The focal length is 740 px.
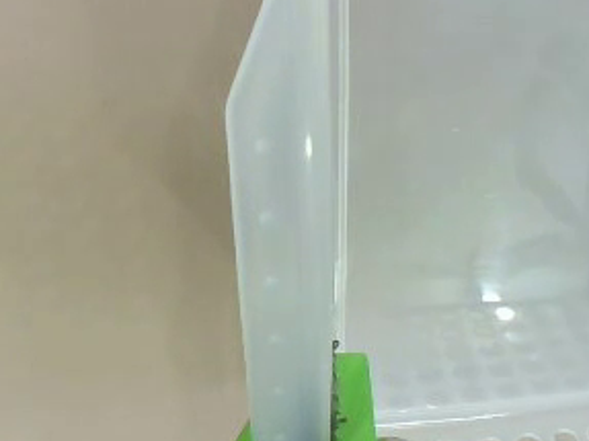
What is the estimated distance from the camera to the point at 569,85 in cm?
18.8

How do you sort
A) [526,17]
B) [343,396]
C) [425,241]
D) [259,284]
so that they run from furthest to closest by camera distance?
[425,241]
[526,17]
[343,396]
[259,284]

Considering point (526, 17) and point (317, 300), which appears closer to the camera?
point (317, 300)

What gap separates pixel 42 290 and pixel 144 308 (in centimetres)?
3.5

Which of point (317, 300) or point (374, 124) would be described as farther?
point (374, 124)

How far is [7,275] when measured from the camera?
0.768ft

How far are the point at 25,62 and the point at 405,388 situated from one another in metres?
0.158

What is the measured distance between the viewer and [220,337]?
0.793ft

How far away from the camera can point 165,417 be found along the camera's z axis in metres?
0.263

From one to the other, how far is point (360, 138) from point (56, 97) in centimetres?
8.6

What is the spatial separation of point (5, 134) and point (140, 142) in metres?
0.042

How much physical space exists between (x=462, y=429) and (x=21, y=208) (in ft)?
0.530

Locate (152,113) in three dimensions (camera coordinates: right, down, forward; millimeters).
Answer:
(-39, -29, 202)

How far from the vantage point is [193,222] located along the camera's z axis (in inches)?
8.63

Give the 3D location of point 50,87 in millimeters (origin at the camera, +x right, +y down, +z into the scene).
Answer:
(-69, -37, 199)

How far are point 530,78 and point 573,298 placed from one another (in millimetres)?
77

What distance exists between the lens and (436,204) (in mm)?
207

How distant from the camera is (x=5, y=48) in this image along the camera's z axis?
19.4 cm

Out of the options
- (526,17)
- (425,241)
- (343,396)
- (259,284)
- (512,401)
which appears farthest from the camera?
(512,401)

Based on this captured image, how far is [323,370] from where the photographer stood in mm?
110

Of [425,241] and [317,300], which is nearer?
[317,300]

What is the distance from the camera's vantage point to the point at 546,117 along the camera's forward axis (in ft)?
0.634

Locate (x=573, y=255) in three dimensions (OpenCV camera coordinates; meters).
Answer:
(0.085, 0.011, 0.216)
